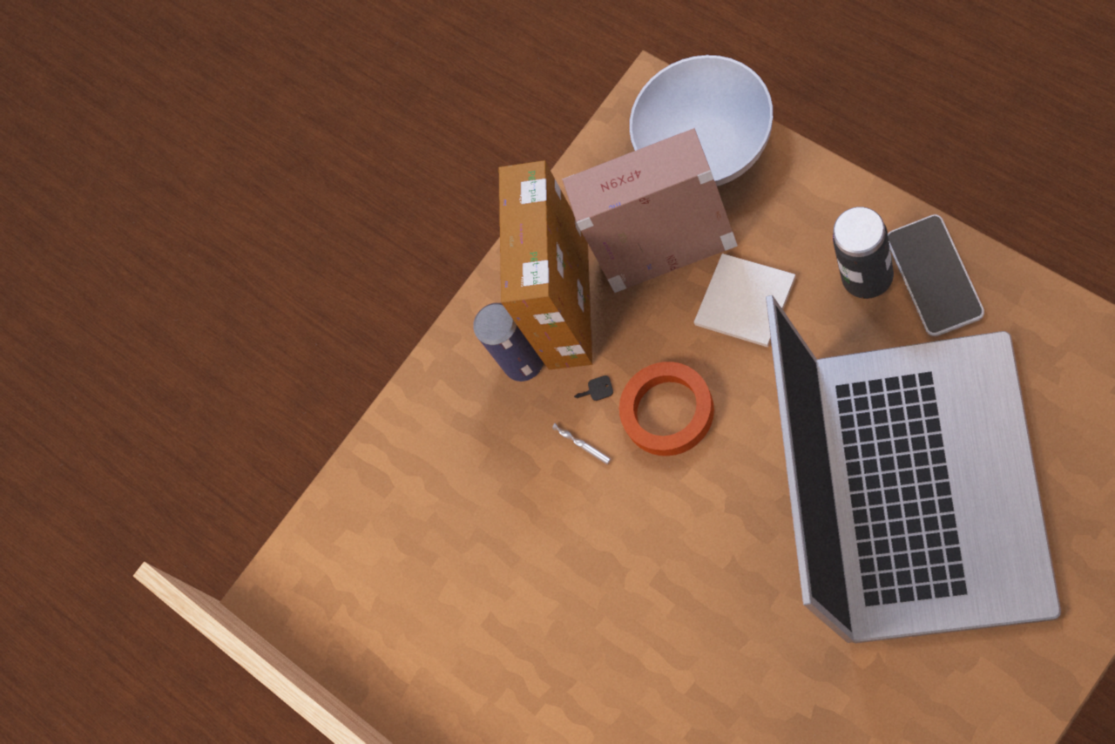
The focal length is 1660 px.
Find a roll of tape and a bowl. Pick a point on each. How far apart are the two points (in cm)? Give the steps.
Roll of tape: at (656, 378), depth ≈ 198.7 cm
Bowl: at (707, 107), depth ≈ 211.4 cm
Offset in the image plane ≈ 35.1 cm
Depth offset = 211.4 − 198.7 = 12.7 cm
Distance = √(offset in the image plane² + depth offset²) = √(35.1² + 12.7²) = 37.3 cm
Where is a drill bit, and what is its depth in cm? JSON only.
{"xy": [584, 445], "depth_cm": 199.1}
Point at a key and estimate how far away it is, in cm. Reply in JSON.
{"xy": [598, 388], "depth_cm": 201.9}
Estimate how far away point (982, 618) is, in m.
1.804
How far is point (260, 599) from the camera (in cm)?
203.5
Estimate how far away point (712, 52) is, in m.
3.047
